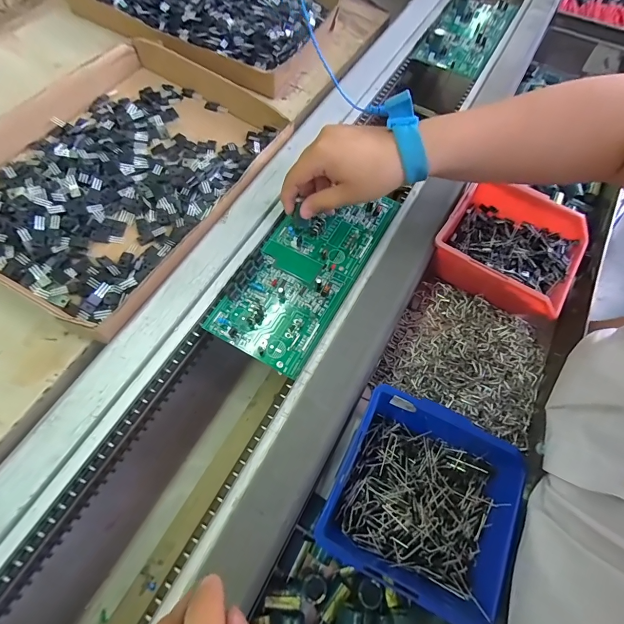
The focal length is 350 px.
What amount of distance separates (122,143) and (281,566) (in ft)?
1.426

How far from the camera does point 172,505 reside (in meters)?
0.351

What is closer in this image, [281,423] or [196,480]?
[281,423]

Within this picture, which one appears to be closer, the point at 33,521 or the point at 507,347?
the point at 33,521

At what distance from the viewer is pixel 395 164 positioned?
0.285 meters

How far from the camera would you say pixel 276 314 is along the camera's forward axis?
0.315m

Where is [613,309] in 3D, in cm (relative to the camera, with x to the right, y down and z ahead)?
(121.0, -0.9, 140.7)

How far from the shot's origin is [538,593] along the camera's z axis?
0.703 feet

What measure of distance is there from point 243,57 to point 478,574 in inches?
23.59

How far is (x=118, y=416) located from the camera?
0.266 m

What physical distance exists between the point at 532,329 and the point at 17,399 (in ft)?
1.559

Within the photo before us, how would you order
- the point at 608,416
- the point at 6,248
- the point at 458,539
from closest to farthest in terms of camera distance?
1. the point at 608,416
2. the point at 458,539
3. the point at 6,248

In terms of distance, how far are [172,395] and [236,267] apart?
0.534 ft

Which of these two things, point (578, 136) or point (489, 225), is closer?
point (578, 136)

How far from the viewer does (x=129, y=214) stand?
34.7cm

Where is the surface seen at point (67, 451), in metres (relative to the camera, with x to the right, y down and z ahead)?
(-0.174, 0.099, 0.249)

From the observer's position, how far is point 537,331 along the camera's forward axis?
0.363 meters

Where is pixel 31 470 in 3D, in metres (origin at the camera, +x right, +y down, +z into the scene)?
(-0.195, 0.110, 0.243)

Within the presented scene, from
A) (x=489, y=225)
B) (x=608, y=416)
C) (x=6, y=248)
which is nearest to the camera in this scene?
(x=608, y=416)

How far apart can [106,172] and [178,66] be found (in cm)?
18.1

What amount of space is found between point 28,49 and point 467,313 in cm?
60.7

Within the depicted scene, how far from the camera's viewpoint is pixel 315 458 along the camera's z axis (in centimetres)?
25.8

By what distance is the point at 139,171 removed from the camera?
36.4cm
